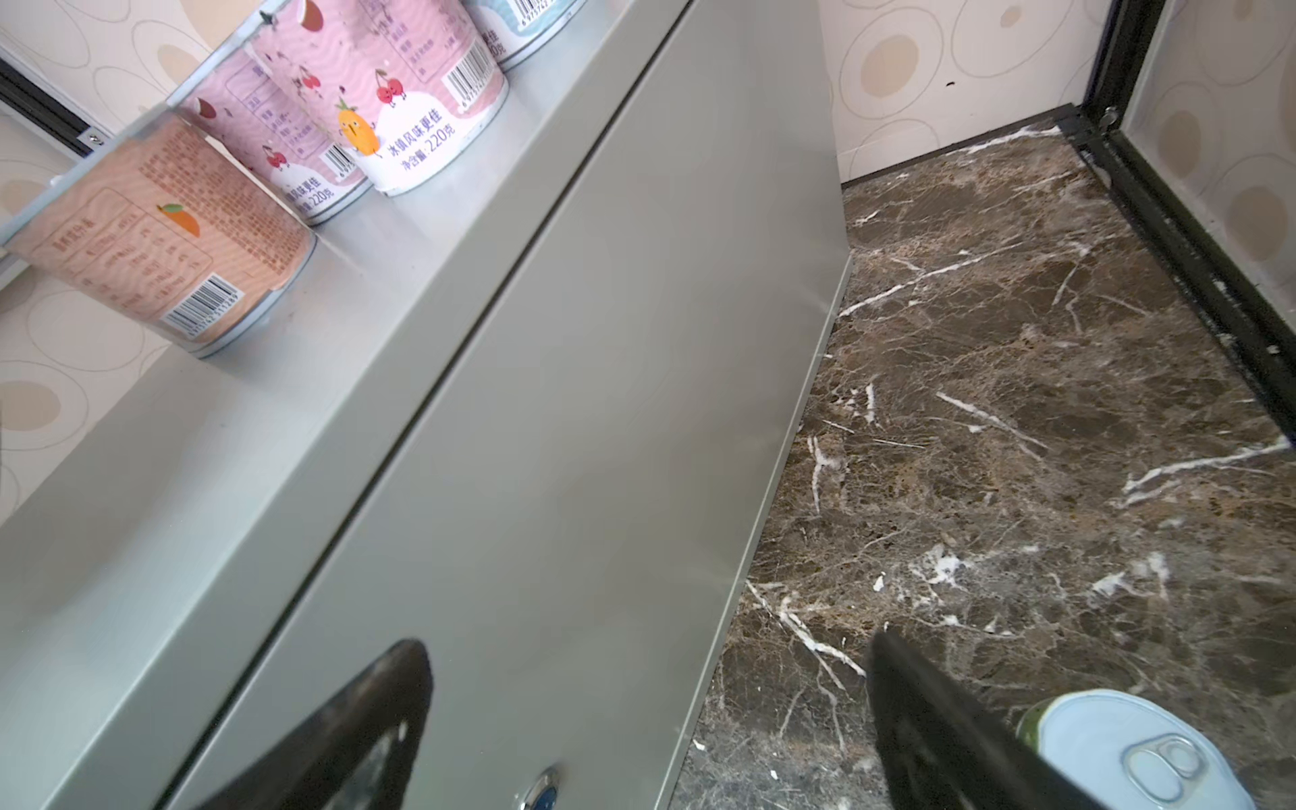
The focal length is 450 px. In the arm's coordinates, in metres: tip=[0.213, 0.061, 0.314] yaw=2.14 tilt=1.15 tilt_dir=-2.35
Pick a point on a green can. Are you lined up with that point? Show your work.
Green can: pixel (1136, 758)
Going straight down, the gripper lands at: (834, 722)
Gap right in the picture ≈ 0.142 m
Gap up in the picture ≈ -0.020 m
Picture right, in the arm's axes = (cos(yaw), sin(yaw)) = (cos(2.14), sin(2.14)) = (-0.539, 0.842)
Picture up, in the arm's axes = (-sin(yaw), cos(yaw)) = (-0.842, -0.539)
Move = gap right · picture right + gap up · picture up = 0.142 · (-0.539, 0.842) + (-0.020) · (-0.842, -0.539) = (-0.060, 0.130) m
Goal = tip + move = (0.213, 0.061) + (-0.060, 0.130) = (0.153, 0.191) m
Length of the move = √((-0.060)² + 0.130²) = 0.143 m
Lined up (within 0.02 m)? 0.143 ≥ 0.02, so no
